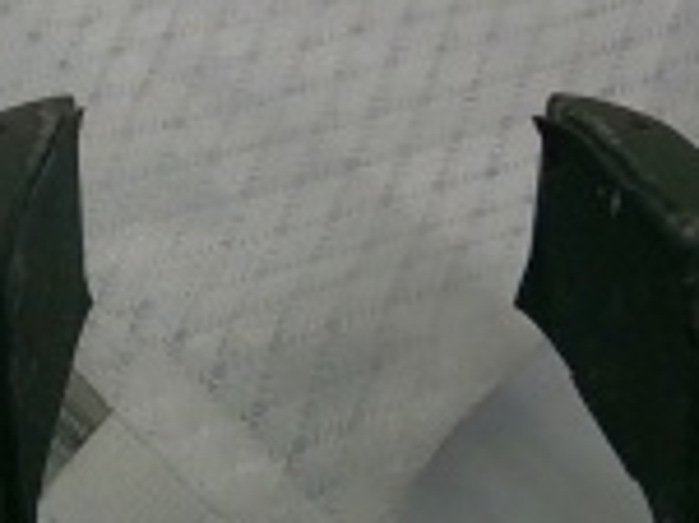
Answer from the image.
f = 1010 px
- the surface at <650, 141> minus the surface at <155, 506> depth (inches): -1.5
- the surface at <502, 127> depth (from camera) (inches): 5.6
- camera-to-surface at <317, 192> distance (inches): 5.5
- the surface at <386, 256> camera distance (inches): 5.3
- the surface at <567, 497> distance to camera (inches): 4.9
